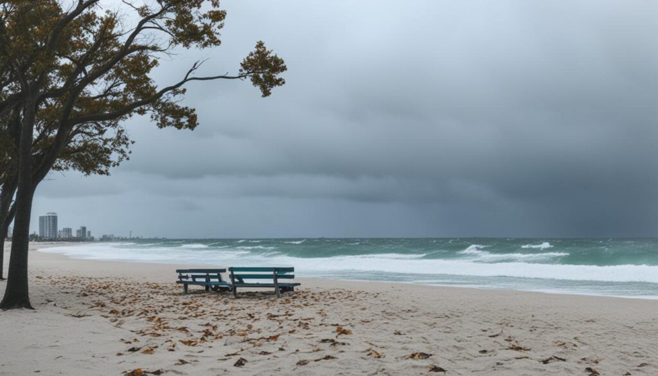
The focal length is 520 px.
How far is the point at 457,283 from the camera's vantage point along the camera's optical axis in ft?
76.3

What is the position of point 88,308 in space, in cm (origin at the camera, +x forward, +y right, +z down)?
(1170, -545, 274)

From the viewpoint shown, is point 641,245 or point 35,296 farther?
point 641,245

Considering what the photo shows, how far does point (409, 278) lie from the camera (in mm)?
26172

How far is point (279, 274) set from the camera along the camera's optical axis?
1506 cm

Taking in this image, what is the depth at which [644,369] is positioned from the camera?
6.80 metres

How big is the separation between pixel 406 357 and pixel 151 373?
126 inches

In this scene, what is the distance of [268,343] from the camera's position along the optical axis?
7.68m

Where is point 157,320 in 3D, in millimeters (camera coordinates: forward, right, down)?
(9992, -3324, 2560)

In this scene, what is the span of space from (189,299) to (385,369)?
8.85m

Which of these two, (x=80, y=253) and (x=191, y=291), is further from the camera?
(x=80, y=253)

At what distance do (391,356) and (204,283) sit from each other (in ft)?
32.0

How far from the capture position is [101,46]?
15016mm

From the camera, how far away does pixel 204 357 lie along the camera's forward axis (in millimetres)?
6805

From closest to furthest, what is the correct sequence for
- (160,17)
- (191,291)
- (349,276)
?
(160,17), (191,291), (349,276)

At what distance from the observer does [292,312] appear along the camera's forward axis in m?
11.2

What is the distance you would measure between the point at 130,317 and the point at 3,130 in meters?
10.3

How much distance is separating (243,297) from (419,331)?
697 cm

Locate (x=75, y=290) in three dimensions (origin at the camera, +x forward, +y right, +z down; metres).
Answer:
(16.06, -7.88, 3.18)

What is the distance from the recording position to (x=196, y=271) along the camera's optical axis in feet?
53.6

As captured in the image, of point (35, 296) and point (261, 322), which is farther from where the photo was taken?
point (35, 296)

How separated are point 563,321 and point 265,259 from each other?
145 feet

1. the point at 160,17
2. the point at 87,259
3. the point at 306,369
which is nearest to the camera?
the point at 306,369
